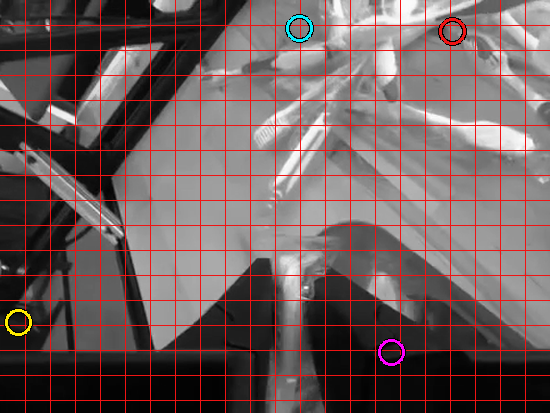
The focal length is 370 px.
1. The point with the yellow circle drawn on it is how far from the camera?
2281 mm, roughly.
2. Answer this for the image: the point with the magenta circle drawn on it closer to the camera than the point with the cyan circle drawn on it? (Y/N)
Y.
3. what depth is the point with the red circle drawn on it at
219 mm from the camera.
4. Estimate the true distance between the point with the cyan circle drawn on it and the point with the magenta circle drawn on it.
Just about 331 mm.
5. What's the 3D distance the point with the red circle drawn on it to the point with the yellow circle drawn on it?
The distance is about 2840 mm.
